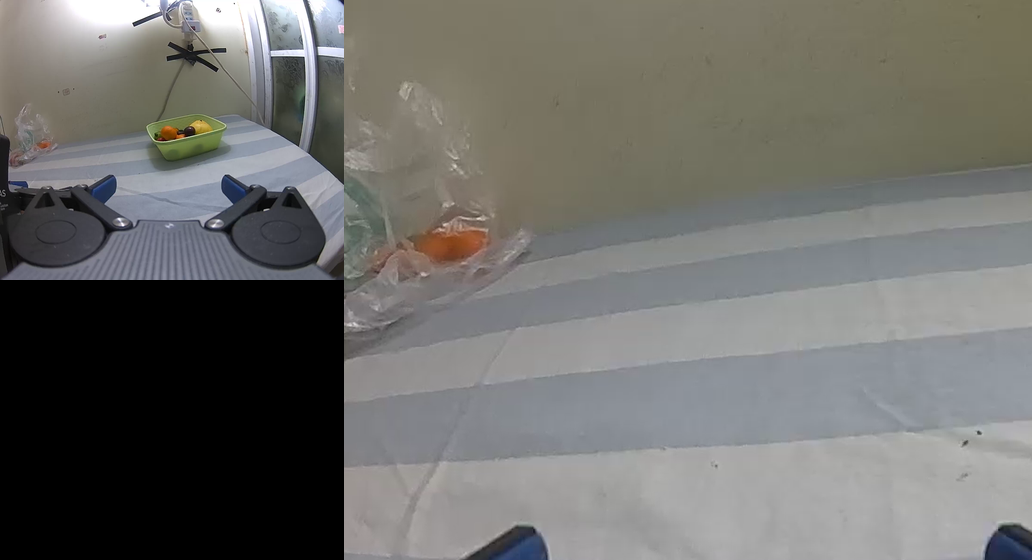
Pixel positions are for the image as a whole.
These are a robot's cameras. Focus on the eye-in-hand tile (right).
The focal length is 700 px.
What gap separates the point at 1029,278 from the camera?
0.321 m

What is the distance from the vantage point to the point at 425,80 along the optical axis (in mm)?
554

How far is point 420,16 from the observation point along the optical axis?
1.747 ft

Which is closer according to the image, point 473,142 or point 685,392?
point 685,392

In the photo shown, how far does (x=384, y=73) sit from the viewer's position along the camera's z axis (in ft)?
1.806

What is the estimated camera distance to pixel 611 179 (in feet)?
1.882

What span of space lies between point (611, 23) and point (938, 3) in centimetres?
24.2

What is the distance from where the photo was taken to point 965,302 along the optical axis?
12.56 inches

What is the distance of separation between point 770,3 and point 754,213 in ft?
0.518

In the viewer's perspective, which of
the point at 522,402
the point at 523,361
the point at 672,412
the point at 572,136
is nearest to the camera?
the point at 672,412

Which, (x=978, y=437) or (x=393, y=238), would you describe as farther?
(x=393, y=238)

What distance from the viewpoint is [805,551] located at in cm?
21.2

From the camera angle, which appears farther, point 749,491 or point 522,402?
point 522,402

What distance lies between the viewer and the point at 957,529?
0.199 m

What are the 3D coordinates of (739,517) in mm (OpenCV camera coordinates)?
(17, 83, 236)

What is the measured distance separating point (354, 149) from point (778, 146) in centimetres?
34.5

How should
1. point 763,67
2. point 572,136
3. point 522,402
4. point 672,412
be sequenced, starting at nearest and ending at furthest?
point 672,412 < point 522,402 < point 763,67 < point 572,136

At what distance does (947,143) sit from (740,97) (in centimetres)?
16.2

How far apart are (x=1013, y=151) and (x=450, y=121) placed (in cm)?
45.1

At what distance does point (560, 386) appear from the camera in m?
0.354

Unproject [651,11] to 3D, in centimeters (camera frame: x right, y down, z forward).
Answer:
(-3.2, -20.4, 50.4)

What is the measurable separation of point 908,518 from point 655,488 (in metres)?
0.099

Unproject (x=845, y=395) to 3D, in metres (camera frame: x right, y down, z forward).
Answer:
(0.065, 0.047, 0.280)
